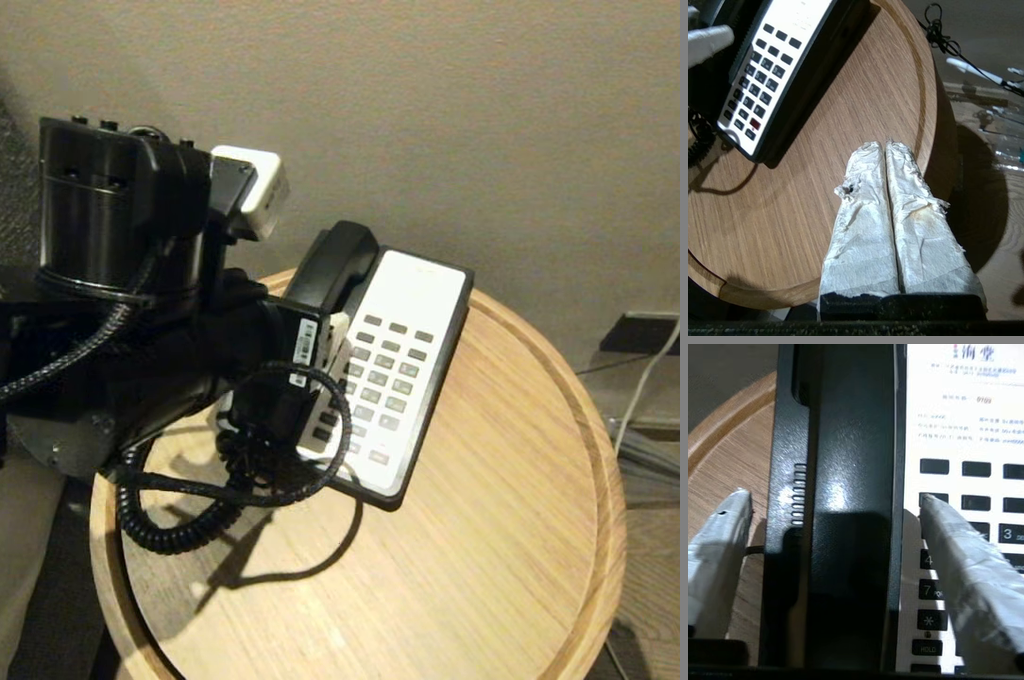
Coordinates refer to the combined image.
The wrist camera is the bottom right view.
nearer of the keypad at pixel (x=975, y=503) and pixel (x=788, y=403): pixel (x=788, y=403)
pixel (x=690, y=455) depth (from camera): 0.193 m
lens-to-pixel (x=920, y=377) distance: 0.179 m
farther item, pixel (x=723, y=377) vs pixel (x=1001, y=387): pixel (x=723, y=377)
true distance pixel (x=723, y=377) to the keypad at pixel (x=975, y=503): 0.286 m
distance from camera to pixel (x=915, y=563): 0.169 m
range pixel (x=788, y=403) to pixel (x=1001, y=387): 0.120 m
